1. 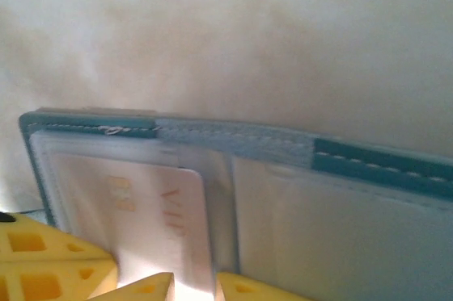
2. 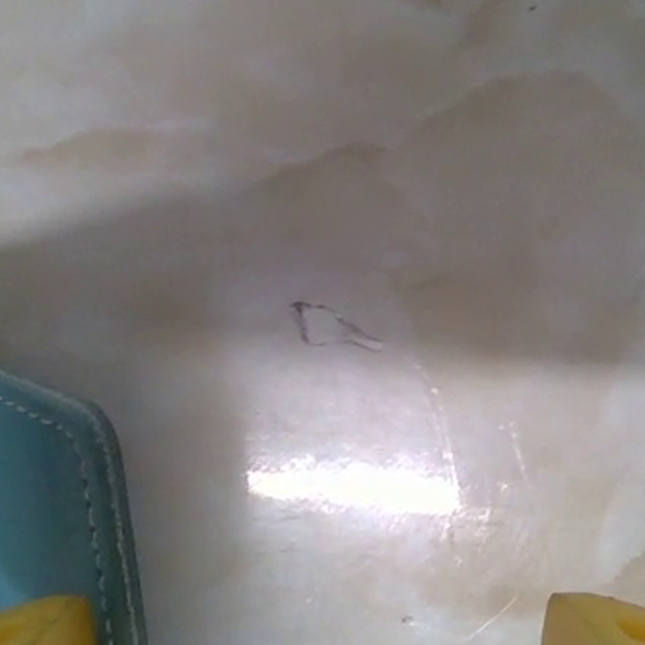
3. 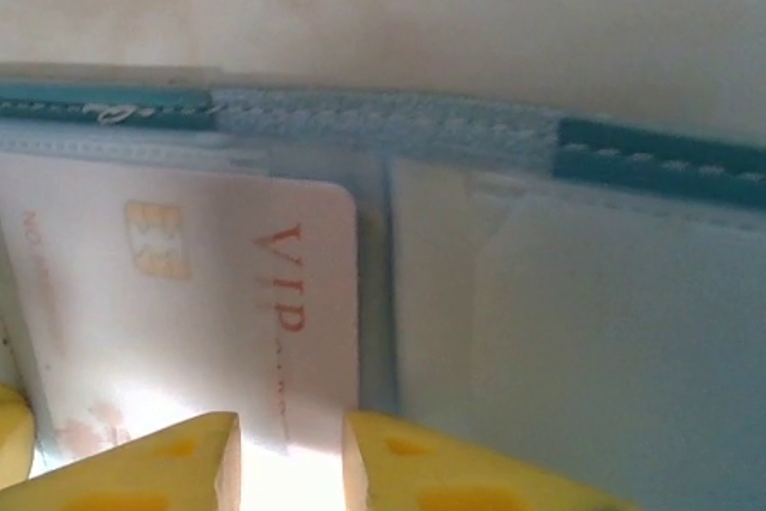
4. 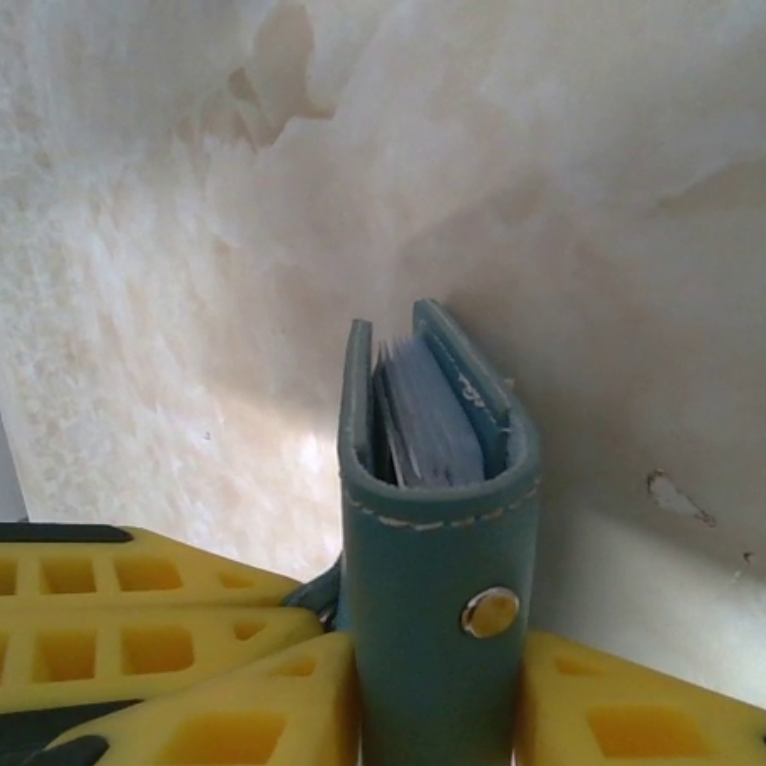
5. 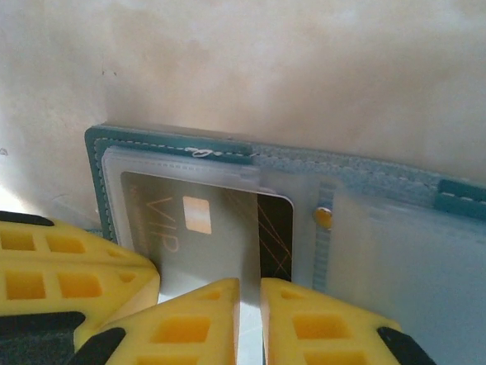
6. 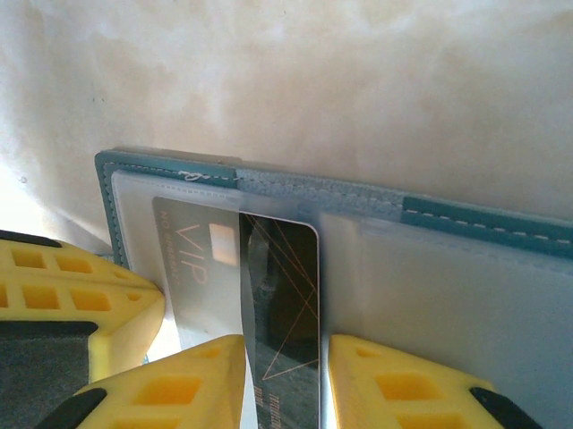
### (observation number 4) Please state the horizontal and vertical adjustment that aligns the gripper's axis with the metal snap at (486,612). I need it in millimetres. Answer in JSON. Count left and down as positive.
{"left_mm": -5, "down_mm": -19}

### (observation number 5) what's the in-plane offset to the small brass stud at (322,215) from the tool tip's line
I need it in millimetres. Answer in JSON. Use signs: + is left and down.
{"left_mm": -17, "down_mm": -29}

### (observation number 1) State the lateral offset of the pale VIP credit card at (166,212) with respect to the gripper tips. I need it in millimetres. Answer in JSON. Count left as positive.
{"left_mm": 8}

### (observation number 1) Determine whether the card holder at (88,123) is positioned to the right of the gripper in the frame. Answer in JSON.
{"answer": false}

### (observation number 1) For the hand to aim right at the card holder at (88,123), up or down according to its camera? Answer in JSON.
{"answer": "up"}

